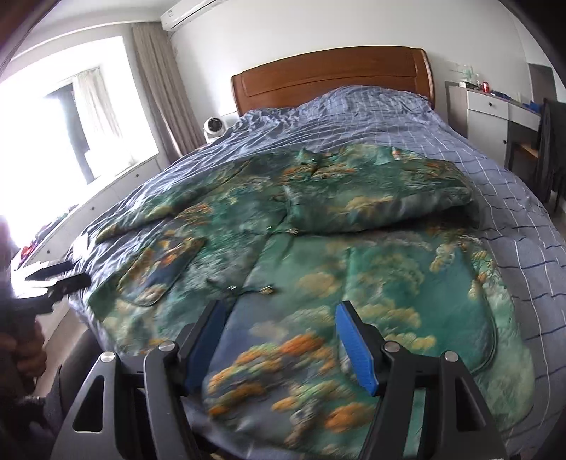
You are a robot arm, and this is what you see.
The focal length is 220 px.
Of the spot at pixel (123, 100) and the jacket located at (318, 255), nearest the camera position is the jacket located at (318, 255).
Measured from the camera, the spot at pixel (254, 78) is 1.602 m away.
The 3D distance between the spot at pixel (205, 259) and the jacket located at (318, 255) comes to 0.143 m.
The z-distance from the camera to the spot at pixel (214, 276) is 0.235 m.
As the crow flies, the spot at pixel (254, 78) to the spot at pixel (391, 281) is 2.184 m.
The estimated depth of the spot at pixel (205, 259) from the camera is 0.266 m.
